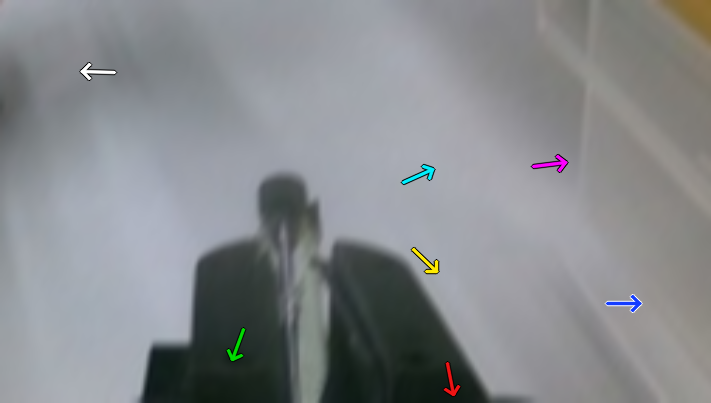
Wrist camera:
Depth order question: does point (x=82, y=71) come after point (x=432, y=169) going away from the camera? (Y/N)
Y.
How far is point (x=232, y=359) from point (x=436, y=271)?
Approximately 166 mm.
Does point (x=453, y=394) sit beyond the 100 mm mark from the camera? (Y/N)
N.
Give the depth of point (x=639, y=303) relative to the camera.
Depth: 223 mm.
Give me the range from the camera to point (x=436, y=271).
About 239 mm from the camera.
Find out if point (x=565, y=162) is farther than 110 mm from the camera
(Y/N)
Y.
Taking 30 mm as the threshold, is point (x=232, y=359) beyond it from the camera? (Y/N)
Y.
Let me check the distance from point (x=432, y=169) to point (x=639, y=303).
About 77 mm.
